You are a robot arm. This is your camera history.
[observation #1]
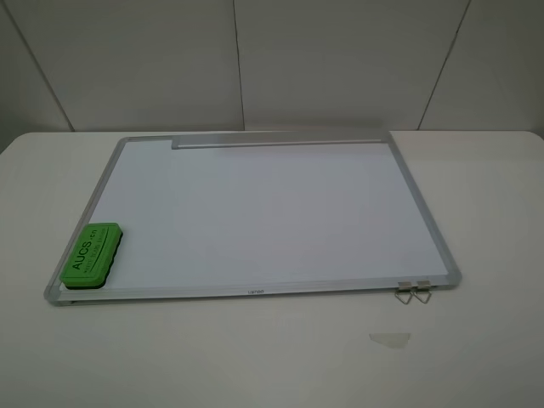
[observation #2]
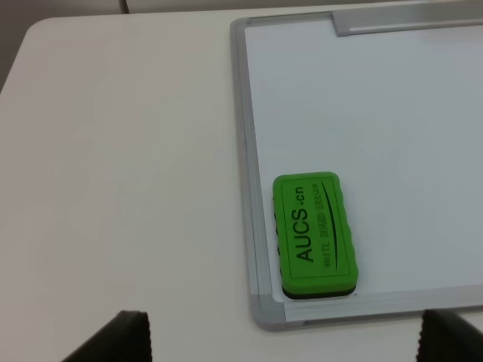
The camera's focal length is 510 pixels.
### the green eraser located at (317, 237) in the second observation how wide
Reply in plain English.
Side to side, the width of the green eraser located at (317, 237) in the second observation is about 59 mm.

